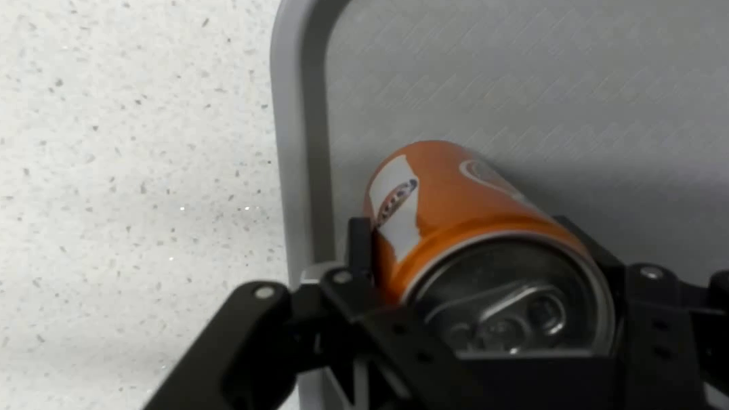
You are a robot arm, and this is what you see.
[request] Work out whether the spot at (302, 126) or the spot at (510, 234) is the more distant one.
Options: the spot at (510, 234) | the spot at (302, 126)
[reply] the spot at (302, 126)
[request] Work out whether the spot at (277, 235) or the spot at (119, 28) is the more distant one.
Options: the spot at (277, 235) | the spot at (119, 28)
[reply] the spot at (277, 235)
[request] Distance of the spot at (36, 149) from the lens?
Options: 0.993 m | 0.453 m | 0.206 m
[reply] 0.206 m
